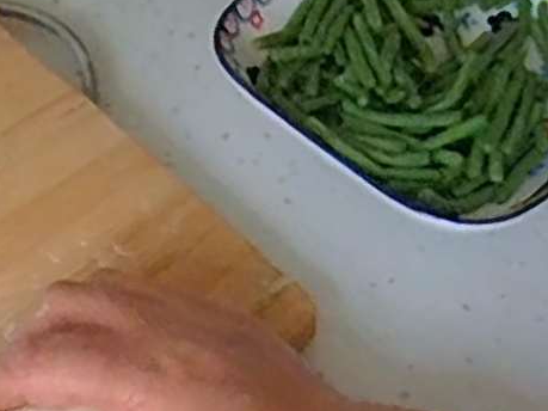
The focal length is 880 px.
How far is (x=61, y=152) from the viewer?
395 mm

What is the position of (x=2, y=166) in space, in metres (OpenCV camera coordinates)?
(-0.119, -0.017, 0.390)

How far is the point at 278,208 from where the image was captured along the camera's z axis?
15.84 inches

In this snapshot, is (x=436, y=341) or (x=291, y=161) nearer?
(x=436, y=341)

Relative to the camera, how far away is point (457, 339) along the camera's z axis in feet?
1.17

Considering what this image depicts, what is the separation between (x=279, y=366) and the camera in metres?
0.29

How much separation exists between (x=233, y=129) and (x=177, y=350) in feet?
0.56

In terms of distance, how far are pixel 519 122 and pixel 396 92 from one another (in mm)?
57

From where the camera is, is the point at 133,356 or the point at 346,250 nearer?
the point at 133,356

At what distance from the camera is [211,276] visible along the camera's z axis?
33.8cm

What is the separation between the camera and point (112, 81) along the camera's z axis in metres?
0.45

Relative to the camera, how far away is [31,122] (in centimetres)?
40.6

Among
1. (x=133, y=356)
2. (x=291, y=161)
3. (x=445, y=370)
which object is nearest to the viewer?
(x=133, y=356)

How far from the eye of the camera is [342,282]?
37.4cm

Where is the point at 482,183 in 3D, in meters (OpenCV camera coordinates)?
(0.090, -0.009, 0.376)

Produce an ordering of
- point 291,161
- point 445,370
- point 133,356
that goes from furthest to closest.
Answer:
point 291,161 > point 445,370 > point 133,356

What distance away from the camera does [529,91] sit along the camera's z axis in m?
0.40

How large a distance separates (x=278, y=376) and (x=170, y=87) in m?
0.20

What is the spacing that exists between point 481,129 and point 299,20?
11.2cm

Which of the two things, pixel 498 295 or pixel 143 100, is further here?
pixel 143 100

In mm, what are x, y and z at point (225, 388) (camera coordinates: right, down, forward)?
(-15, 57, 274)

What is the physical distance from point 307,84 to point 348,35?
32 millimetres

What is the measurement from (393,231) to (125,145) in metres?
0.13
